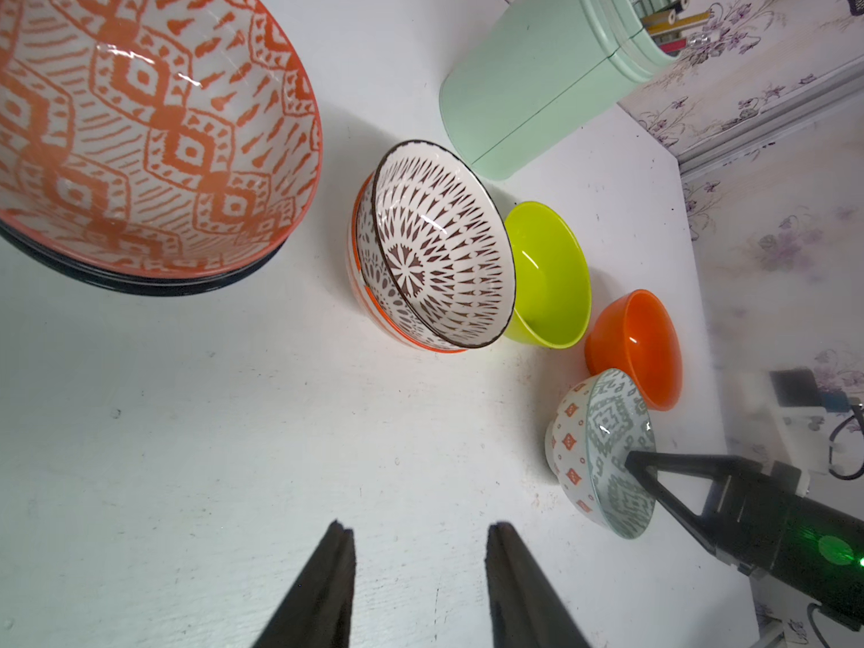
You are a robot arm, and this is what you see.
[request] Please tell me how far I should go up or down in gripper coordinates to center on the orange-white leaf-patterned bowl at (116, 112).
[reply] The gripper should go 8.9 cm up.
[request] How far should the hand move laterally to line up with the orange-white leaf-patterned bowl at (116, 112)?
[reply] Looks like 12.9 cm to the left.
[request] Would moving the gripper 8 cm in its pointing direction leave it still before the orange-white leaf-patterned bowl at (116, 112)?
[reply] Yes.
